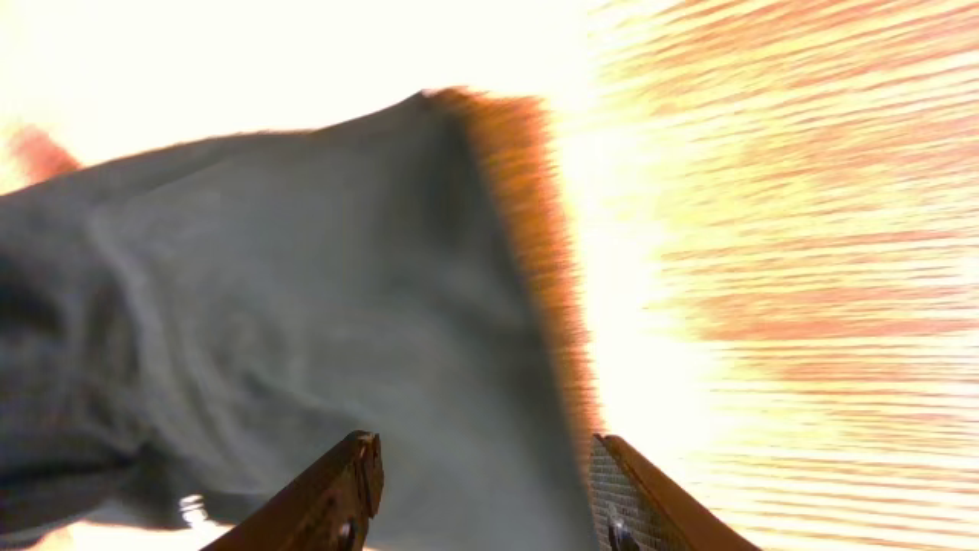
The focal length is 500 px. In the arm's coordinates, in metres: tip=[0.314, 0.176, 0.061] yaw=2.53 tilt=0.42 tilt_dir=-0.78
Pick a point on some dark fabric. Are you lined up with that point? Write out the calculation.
Dark fabric: at (263, 296)
Going straight down, the gripper lands at: (577, 312)
Error right in the image ≈ -0.131 m
Error up in the image ≈ -0.016 m, after correcting for the viewing angle (in raw pixels, the point is above the landing spot)
Image right, in the arm's axes = (cos(yaw), sin(yaw)) = (cos(2.53), sin(2.53)) = (-0.819, 0.574)
Image up, in the arm's axes = (-sin(yaw), cos(yaw)) = (-0.574, -0.819)
Move = error right · image right + error up · image up = -0.131 · (-0.819, 0.574) + (-0.016) · (-0.574, -0.819) = (0.116, -0.062) m
New position = tip + move = (0.314, 0.176) + (0.116, -0.062) = (0.430, 0.114) m
Length of the move = √(0.116² + (-0.062)²) = 0.132 m
Lined up (within 0.02 m)? 0.132 ≥ 0.02, so no
